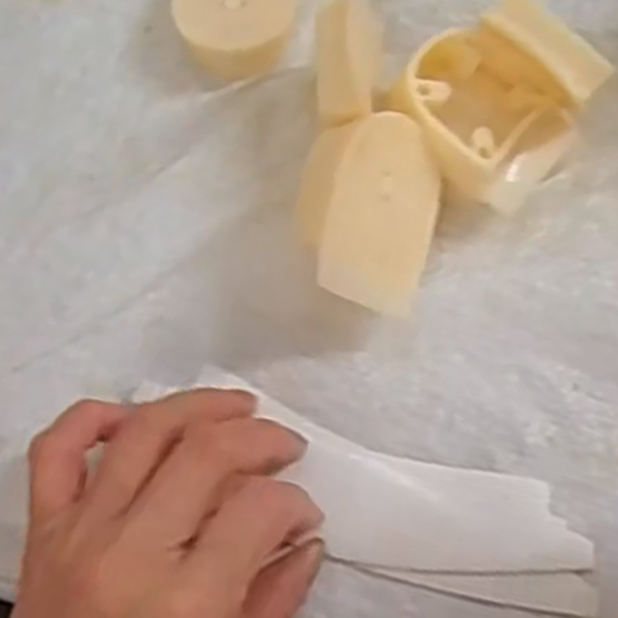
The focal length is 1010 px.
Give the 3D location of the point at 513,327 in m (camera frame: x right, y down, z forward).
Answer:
(0.071, 0.006, 0.356)

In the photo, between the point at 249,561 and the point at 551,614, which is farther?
the point at 551,614

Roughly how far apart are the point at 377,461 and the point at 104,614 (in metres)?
0.105

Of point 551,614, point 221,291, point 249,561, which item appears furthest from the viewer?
point 221,291

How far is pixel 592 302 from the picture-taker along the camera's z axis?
355 mm

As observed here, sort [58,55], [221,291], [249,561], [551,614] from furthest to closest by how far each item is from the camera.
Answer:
[58,55] → [221,291] → [551,614] → [249,561]

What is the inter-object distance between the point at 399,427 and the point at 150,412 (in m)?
0.087

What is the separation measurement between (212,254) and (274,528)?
109 millimetres

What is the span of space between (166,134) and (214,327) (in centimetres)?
8.1

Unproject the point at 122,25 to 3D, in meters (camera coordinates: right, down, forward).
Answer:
(-0.076, -0.116, 0.404)

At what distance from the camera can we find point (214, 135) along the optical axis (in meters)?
0.383

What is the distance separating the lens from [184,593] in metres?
0.275

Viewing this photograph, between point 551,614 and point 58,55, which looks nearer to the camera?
point 551,614

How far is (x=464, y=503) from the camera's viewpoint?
0.340m

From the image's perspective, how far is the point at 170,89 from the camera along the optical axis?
15.53 inches

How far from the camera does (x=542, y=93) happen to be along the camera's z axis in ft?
1.137

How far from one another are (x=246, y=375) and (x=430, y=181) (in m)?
0.092

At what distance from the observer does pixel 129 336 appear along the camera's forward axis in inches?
14.16

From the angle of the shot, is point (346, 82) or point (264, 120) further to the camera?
point (264, 120)

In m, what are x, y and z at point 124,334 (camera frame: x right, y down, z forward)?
(-0.064, 0.008, 0.360)

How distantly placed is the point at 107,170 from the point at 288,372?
0.104 meters

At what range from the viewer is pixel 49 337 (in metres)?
0.359

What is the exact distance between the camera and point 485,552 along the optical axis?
335mm
